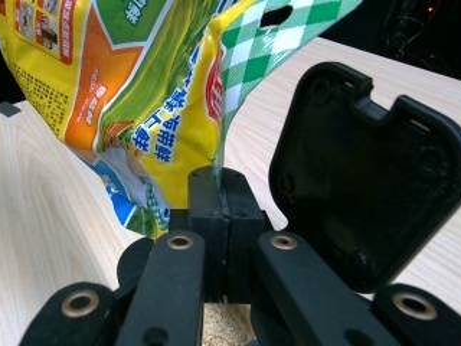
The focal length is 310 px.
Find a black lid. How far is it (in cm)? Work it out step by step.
Location: (372, 176)
Edge pixels: (291, 104), (434, 233)
Apparent span = √((434 − 291)² + (233 − 104)²) = 193 px
Actual span ≈ 7.0 cm
Depth = focal length × actual span ÷ apparent span = 310 × 7.0 ÷ 193 = 11.2 cm
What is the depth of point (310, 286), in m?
0.057
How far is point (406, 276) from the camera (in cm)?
22.1
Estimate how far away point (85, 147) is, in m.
0.165
